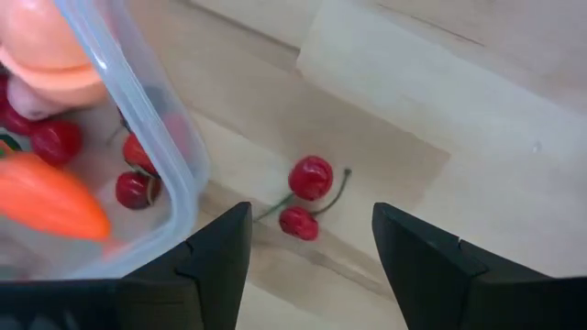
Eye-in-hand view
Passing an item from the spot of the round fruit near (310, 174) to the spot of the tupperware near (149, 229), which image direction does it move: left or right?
left
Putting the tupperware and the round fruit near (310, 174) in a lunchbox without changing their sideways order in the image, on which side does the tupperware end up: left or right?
left
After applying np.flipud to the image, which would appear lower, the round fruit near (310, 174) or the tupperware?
the round fruit
